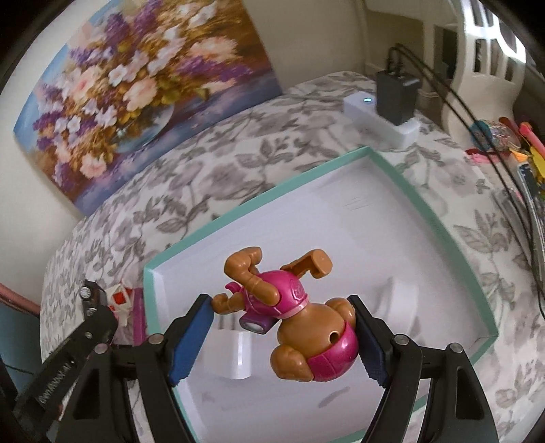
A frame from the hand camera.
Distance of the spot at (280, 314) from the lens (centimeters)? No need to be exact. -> about 9 centimeters
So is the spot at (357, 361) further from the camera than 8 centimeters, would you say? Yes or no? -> yes
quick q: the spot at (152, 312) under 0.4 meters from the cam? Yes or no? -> yes
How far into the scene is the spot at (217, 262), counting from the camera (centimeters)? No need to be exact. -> about 22 centimeters
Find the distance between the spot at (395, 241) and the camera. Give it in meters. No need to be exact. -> about 0.17 meters
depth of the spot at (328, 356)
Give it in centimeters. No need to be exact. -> about 7 centimeters
